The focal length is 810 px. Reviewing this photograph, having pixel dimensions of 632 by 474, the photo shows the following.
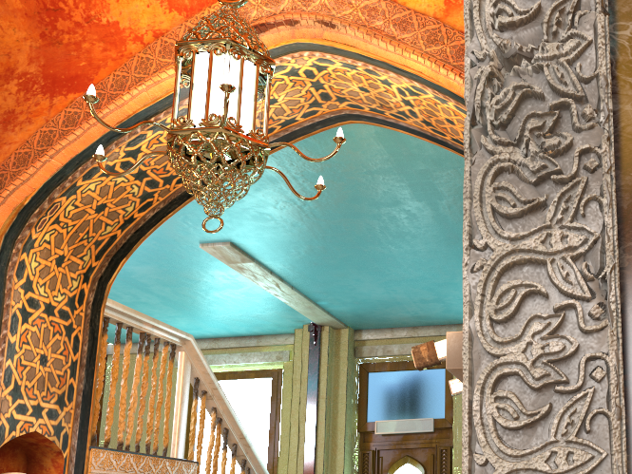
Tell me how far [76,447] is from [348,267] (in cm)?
451

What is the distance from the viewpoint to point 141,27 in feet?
19.6

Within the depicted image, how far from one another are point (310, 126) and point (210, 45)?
7.49 ft

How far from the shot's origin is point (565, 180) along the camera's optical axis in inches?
48.3

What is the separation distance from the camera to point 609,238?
46.2 inches

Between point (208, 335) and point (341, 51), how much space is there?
8.81m

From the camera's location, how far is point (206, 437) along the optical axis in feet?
44.6

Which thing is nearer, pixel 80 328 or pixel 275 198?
pixel 80 328

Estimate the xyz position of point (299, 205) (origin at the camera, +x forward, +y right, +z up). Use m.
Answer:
(8.47, -0.15, 0.30)

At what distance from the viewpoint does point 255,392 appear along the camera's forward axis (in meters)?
13.6

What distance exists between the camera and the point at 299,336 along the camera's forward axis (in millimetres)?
13141

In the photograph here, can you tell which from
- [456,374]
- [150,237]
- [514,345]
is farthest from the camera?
[150,237]

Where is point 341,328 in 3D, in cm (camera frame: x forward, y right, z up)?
(1290, 37, -139)

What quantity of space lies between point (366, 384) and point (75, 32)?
8.02 meters

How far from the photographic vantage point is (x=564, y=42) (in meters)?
1.34

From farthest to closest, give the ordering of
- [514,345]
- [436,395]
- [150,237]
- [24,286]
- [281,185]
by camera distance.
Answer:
[436,395] > [150,237] > [281,185] > [24,286] > [514,345]

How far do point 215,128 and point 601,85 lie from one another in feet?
10.1

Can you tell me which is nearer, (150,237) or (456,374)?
(456,374)

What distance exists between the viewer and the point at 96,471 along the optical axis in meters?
6.46

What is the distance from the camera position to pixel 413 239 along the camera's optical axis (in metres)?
9.17

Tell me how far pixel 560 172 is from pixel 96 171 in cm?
523

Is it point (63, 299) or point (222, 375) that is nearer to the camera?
point (63, 299)

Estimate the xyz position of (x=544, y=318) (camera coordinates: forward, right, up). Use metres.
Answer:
(1.16, 0.32, -0.11)
